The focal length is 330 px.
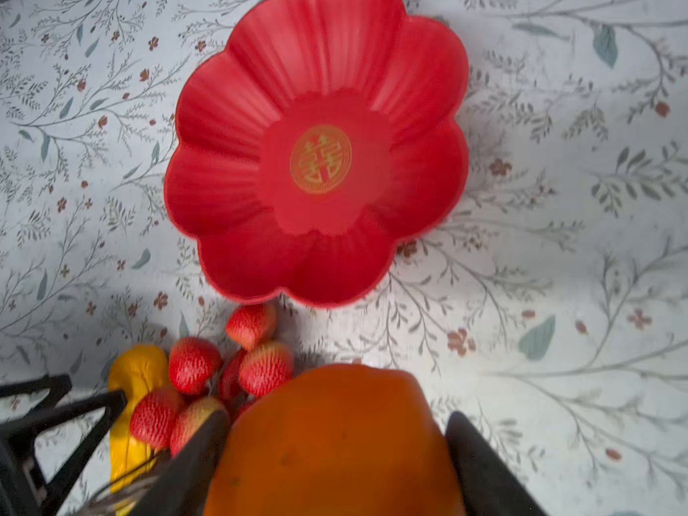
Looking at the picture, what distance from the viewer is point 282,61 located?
0.29 metres

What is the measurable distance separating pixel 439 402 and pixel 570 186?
17.2 centimetres

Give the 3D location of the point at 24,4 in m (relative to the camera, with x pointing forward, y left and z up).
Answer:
(0.482, 0.488, 0.364)

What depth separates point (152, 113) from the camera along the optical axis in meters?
0.37

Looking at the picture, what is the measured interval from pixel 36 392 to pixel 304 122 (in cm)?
31.4

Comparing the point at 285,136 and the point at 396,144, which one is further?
the point at 285,136

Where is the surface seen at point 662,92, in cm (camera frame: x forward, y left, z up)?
(22.7, -22.0, 10.8)

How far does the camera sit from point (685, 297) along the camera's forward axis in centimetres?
21.0

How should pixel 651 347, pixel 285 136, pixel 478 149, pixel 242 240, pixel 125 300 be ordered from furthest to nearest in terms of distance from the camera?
pixel 125 300 > pixel 285 136 > pixel 242 240 > pixel 478 149 > pixel 651 347

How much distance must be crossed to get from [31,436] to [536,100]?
398 millimetres

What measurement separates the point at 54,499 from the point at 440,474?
257 mm

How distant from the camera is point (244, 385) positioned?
23.5cm

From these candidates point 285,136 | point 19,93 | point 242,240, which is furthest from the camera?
point 19,93

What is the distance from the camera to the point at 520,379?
0.23m

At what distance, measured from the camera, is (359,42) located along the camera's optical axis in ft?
0.89

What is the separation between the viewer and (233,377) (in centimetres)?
25.5

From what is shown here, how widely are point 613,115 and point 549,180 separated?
61mm

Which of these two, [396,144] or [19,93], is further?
[19,93]

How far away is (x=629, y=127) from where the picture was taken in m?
0.23

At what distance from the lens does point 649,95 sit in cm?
22.9

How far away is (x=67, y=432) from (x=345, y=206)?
1.149 ft

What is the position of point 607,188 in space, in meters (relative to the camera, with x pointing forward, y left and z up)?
(0.230, -0.182, 0.046)
